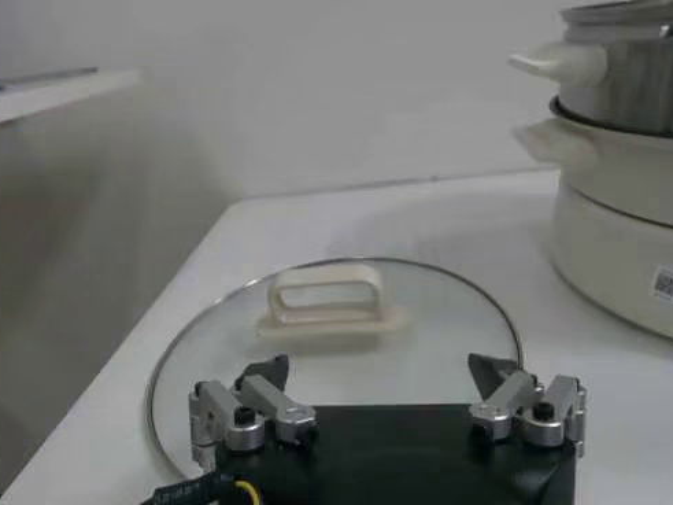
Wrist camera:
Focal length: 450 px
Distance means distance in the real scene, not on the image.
Pixel 26,371 and pixel 21,192 sit about 399 mm from each other.
Pixel 100,426 and pixel 215,142 are 466 mm apart.
Along the camera's viewing axis, pixel 410,87 is 632 mm out.
By my estimate, pixel 100,426 is 325 mm from the camera.
The image puts pixel 26,371 at a depth of 932 mm.
From the camera's viewpoint, the farther of pixel 373,380 and pixel 21,192 is pixel 21,192.
